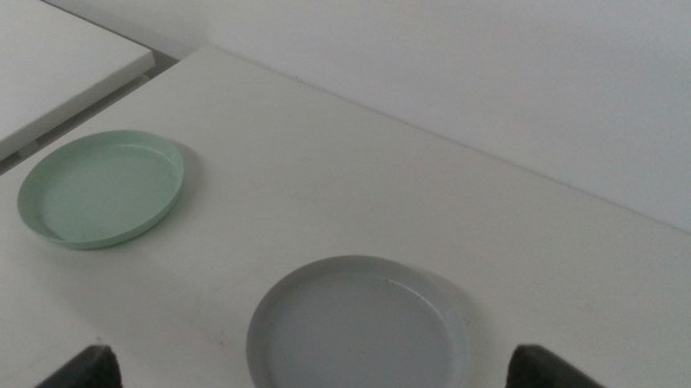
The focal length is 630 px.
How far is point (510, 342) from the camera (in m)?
0.532
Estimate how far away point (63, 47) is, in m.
0.941
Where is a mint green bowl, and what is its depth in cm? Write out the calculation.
Location: (102, 189)
Edge pixels: (20, 217), (183, 163)
Size in the image = sqrt((183 - 20)^2 + (217 - 163)^2) = 172 px
Real size: about 18.5 cm
Depth = focal length * real size / size in the image = 630 * 18.5 / 172 = 67.8 cm
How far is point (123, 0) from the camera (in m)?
1.002
